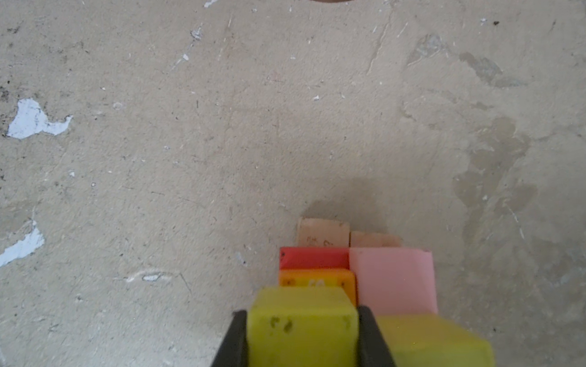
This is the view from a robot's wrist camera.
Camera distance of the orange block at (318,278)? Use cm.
Roughly 11.7 cm
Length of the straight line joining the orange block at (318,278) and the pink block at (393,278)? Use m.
Roughly 0.028 m
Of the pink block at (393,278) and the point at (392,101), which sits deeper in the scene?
The point at (392,101)
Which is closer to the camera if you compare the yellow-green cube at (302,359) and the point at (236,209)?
The yellow-green cube at (302,359)
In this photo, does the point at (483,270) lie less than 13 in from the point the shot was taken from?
Yes
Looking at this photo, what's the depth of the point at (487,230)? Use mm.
Roughly 168 mm
